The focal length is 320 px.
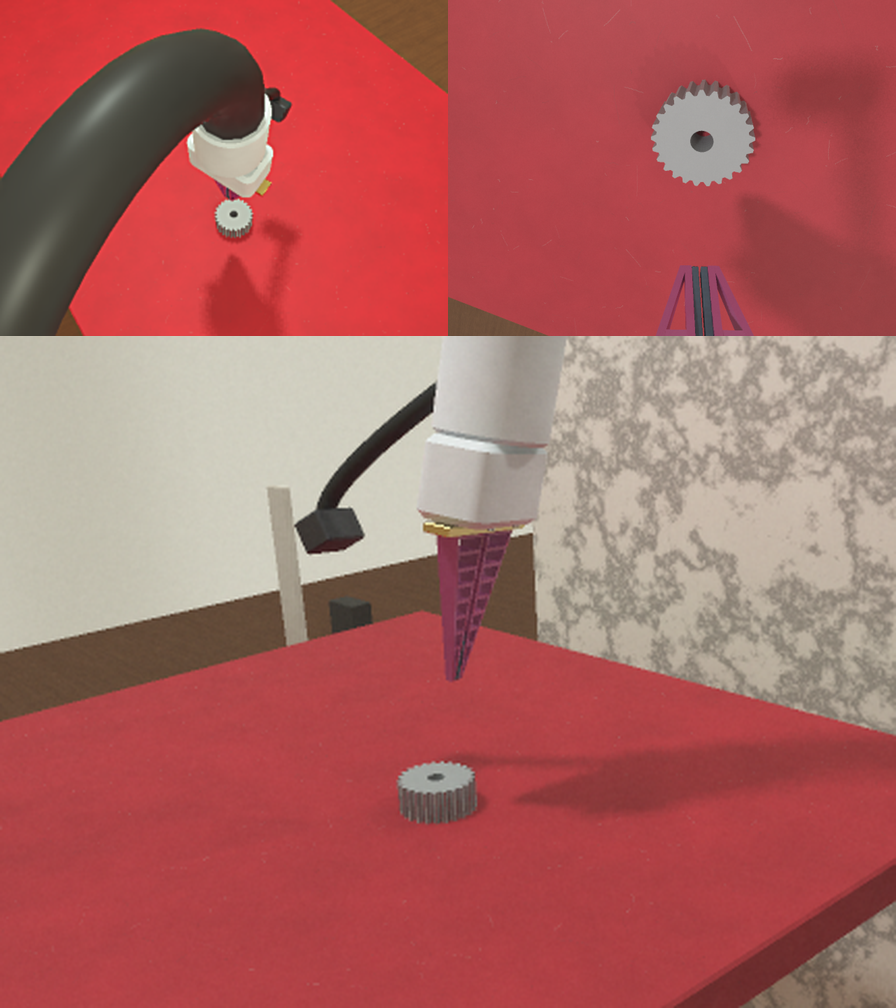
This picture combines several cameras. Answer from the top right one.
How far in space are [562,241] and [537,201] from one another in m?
0.037

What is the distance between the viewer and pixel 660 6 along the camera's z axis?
0.161 meters

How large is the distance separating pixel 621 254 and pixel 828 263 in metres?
0.146

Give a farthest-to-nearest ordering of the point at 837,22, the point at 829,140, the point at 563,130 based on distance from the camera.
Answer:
1. the point at 563,130
2. the point at 829,140
3. the point at 837,22

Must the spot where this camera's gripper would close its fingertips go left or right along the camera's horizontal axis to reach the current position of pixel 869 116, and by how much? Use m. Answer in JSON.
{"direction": "right", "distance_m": 0.096}

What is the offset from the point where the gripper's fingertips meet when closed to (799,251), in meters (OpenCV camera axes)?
(0.077, 0.021, 0.107)

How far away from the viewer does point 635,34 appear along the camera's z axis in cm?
16.9

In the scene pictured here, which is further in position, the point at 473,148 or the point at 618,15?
the point at 473,148

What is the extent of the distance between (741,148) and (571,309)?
21.6cm

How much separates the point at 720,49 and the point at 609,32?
5.9cm

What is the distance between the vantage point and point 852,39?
156 millimetres

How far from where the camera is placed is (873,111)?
0.559 ft

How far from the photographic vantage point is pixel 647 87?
18.1 centimetres

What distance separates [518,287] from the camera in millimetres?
278

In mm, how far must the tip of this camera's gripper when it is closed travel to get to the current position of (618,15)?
131

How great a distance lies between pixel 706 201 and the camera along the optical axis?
0.211 metres

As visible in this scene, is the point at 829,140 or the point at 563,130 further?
the point at 563,130

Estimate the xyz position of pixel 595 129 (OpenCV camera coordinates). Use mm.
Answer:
(-47, -24, 197)

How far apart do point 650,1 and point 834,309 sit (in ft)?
0.796

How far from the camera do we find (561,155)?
21.0 cm

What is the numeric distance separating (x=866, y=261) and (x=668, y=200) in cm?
13.9

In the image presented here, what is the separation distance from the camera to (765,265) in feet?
0.750

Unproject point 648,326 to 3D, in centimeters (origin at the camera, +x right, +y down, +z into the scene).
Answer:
(-2.0, 13.7, 27.8)

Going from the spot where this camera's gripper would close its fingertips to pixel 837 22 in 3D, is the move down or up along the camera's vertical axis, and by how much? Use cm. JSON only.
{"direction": "up", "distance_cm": 10.5}

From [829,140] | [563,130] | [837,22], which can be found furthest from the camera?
[563,130]

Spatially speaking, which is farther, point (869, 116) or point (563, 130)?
point (563, 130)

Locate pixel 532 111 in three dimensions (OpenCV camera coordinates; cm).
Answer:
(-8.6, -3.5, 19.8)
